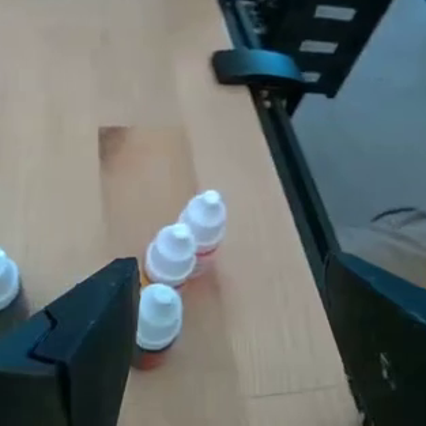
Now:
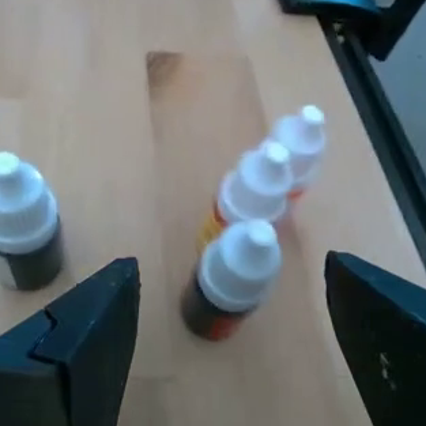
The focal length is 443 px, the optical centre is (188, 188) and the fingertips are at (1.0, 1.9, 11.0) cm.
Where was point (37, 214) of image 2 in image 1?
[3, 283]
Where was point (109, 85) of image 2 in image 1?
[67, 158]
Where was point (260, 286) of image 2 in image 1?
[171, 330]
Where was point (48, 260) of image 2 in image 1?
[13, 315]
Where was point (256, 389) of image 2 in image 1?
[179, 409]
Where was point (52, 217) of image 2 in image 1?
[15, 282]
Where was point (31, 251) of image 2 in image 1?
[0, 309]
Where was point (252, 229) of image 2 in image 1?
[157, 292]
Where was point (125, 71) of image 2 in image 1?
[80, 146]
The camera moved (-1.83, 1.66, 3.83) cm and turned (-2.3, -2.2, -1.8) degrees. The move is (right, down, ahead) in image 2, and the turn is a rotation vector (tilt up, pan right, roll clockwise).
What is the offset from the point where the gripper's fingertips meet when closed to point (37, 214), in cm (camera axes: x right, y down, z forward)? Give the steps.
Same point in image 1: (3, 283)
Lens distortion: small
With the camera's turn undone = (3, 283) rotated by (2.3, 2.2, 1.8) degrees = (21, 258)
Parallax in y = 258 − 214 = 44 px
Pixels from centre = 258 − 188 = 70 px
Depth = (focal length × move down − pixels from centre × move ahead) ÷ parallax = (443 × 1.66 − 70 × 3.83) ÷ 44 = (735.38 − 268.1) ÷ 44 = 467.28 ÷ 44 = 10.6 cm
Right of the camera = (x − centre x) × depth ÷ focal length = (37 − 188) × 10.6 ÷ 443 = -3.6 cm
Down from the camera = (y − centre y) × depth ÷ focal length = (214 − 188) × 10.6 ÷ 443 = 0.6 cm
From the fingertips = (right, down, depth) − fingertips = (-3.6, 0.6, 10.6) − (1.0, 1.9, 11.0) = (-4.6, -1.3, -0.4) cm
Between the fingers? maybe
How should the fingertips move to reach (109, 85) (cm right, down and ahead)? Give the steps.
Same point in image 1: (67, 158)
Lens distortion: small
With the camera's turn undone = (67, 158) rotated by (2.3, 2.2, 1.8) degrees = (86, 137)
Parallax in y = 137 − 85 = 52 px
Pixels from centre = 137 − 188 = -51 px
Depth = (focal length × move down − pixels from centre × move ahead) ÷ parallax = (443 × 1.66 − (-51) × 3.83) ÷ 52 = (735.38 − (-195.33)) ÷ 52 = 930.71 ÷ 52 = 17.9 cm
Right of the camera = (x − centre x) × depth ÷ focal length = (109 − 188) × 17.9 ÷ 443 = -3.2 cm
Down from the camera = (y − centre y) × depth ÷ focal length = (85 − 188) × 17.9 ÷ 443 = -4.2 cm
From the fingertips = (right, down, depth) − fingertips = (-3.2, -4.2, 17.9) − (1.0, 1.9, 11.0) = (-4.2, -6.1, 6.9) cm
Between the fingers? no
